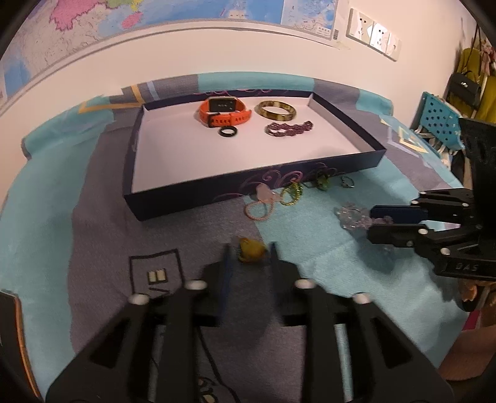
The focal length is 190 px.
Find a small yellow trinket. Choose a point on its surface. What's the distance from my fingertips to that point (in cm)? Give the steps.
Where the fingertips would meet: pixel (248, 249), depth ≈ 13.1 cm
Small yellow trinket: pixel (250, 248), depth ≈ 12.6 cm
Ahead = object depth − fingertip depth = 12.6 − 13.1 = -0.5 cm
Right of the fingertips ≈ 0.1 cm
Down from the fingertips ≈ -0.2 cm
Distance = √(ahead² + right² + down²) = √((-0.5)² + 0.1² + (-0.2)²) = 0.5 cm
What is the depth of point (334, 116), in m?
0.275
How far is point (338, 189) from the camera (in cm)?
18.4
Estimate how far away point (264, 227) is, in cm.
14.7
